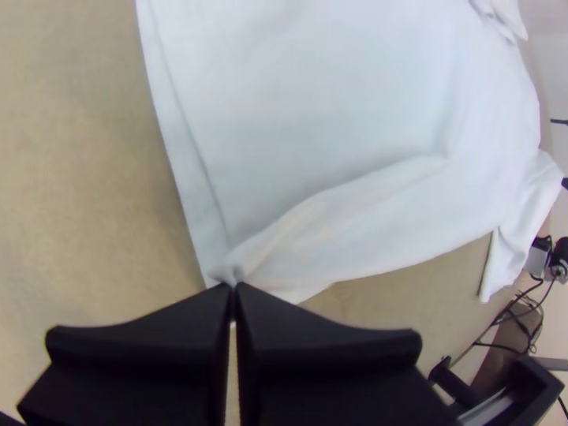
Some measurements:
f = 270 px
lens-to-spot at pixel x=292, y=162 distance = 159mm.
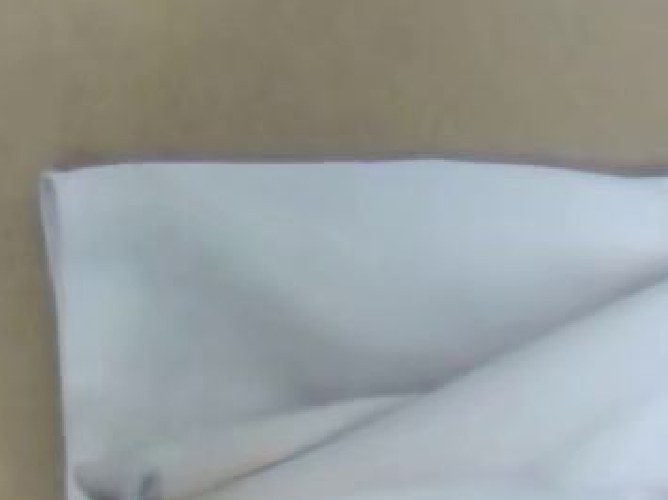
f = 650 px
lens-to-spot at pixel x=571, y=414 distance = 262mm.
